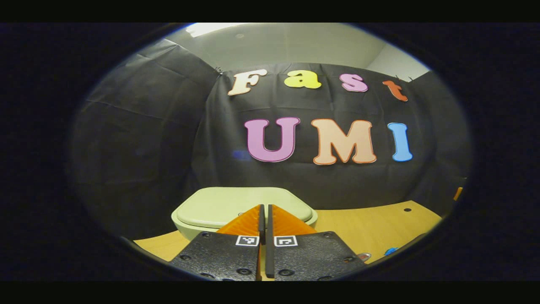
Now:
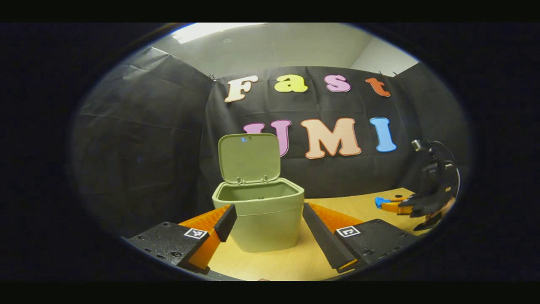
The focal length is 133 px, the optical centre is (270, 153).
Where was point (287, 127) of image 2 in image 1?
[295, 126]
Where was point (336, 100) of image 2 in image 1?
[352, 100]
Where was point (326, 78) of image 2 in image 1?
[342, 77]
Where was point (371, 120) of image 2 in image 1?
[389, 125]
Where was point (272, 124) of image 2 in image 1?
[278, 121]
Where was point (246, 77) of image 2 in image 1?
[254, 70]
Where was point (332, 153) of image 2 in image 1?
[344, 159]
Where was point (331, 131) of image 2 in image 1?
[345, 133]
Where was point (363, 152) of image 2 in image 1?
[378, 160]
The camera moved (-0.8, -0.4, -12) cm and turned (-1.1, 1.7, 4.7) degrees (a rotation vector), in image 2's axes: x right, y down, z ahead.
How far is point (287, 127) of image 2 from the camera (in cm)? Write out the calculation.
In image 1: (295, 126)
Lens distortion: small
With the camera's turn undone = (295, 126) rotated by (1.1, -1.7, -4.7) degrees = (289, 122)
Disparity in y = 122 - 127 = -5 px, too small to triangulate
Depth ≈ 79.6 cm
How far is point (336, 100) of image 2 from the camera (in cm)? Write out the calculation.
In image 1: (352, 100)
Lens distortion: too large to triangulate
Depth ≈ 73.4 cm
